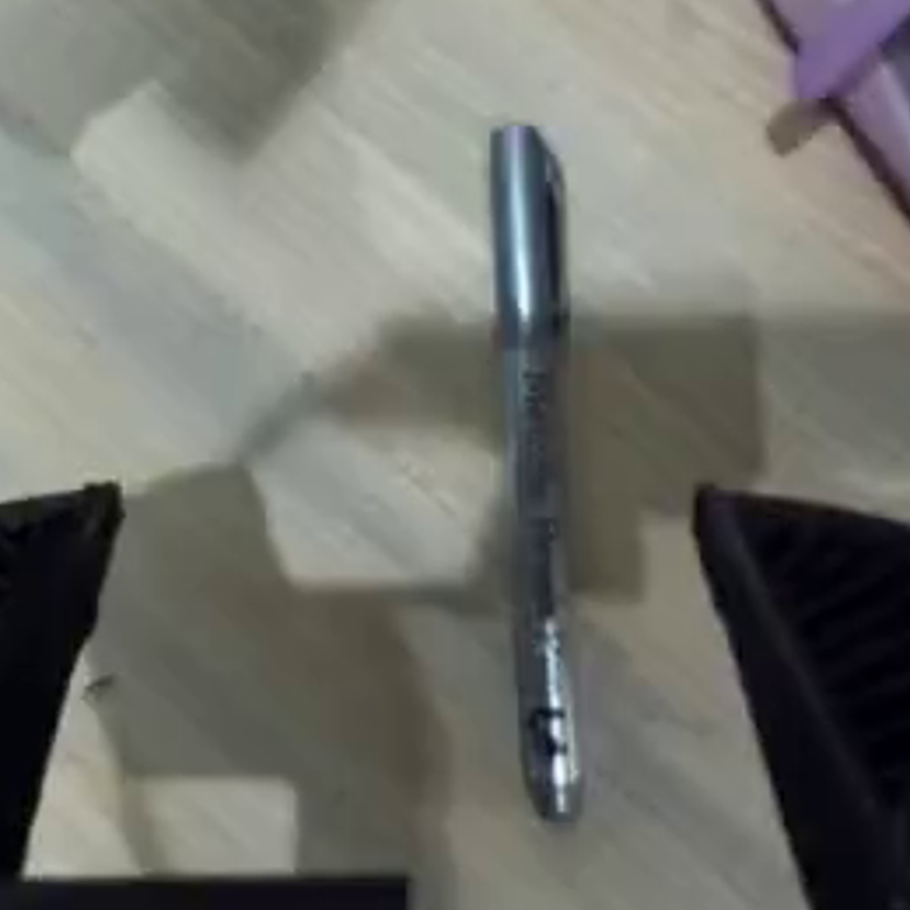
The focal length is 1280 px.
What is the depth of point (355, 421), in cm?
27.7
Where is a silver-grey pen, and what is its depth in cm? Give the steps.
Pixel: (530, 187)
Edge pixels: (524, 126), (555, 819)
Apparent size = √((555 − 524)² + (819 − 126)²) = 694 px
Physical size ≈ 14.2 cm
Depth = focal length × physical size ÷ apparent size = 1280 × 14.2 ÷ 694 = 26.2 cm
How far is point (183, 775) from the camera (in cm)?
28.3
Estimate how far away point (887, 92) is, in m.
0.238
